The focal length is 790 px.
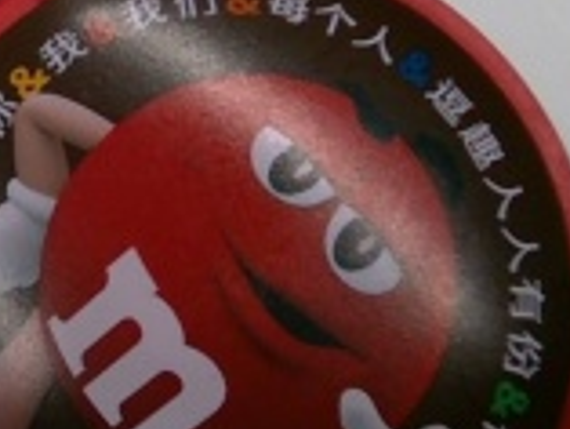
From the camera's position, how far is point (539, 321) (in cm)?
6.4

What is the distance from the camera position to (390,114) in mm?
62

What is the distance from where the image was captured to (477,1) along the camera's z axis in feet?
0.524

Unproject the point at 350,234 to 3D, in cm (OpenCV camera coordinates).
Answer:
(0.5, 0.1, 6.1)

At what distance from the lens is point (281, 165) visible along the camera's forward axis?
0.197ft

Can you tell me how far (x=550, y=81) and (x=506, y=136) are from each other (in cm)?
10.4

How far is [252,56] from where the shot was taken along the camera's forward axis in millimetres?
61

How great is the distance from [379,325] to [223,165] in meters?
0.016

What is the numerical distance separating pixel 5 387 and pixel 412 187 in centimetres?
3.4

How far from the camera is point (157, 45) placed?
59mm

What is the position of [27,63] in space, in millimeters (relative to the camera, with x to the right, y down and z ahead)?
(-20, -12, 58)

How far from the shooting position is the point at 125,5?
59mm

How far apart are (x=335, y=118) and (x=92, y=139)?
0.019 m

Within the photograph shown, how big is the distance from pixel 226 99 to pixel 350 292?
0.017 metres

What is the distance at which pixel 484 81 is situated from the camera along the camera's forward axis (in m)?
0.064

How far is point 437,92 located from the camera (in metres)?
0.063

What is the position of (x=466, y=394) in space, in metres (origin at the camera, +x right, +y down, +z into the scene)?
(0.013, 0.013, 0.062)

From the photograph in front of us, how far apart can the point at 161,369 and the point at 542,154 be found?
3.3cm
